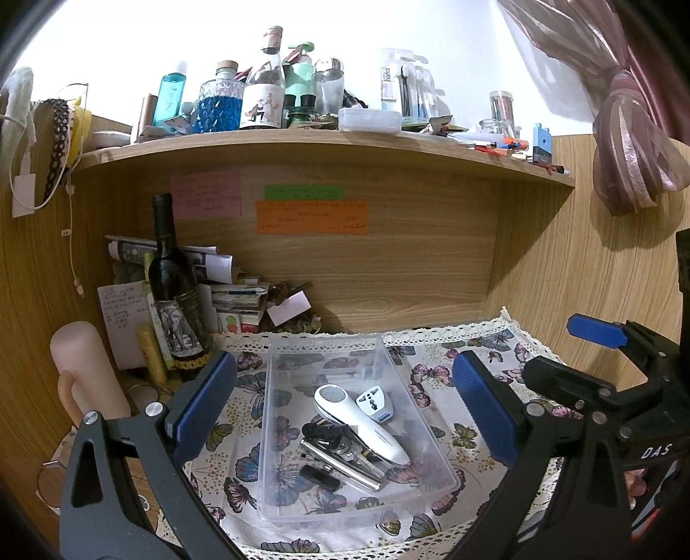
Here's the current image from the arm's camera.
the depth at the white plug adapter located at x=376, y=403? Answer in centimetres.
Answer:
29.2 centimetres
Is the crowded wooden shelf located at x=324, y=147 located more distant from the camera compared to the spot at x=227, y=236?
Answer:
no
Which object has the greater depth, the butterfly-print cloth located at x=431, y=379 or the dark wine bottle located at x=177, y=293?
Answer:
the butterfly-print cloth
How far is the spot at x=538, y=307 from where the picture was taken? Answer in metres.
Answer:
0.417 metres
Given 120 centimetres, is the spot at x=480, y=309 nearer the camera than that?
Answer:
yes
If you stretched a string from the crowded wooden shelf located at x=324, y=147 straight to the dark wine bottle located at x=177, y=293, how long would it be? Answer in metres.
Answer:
0.254 metres
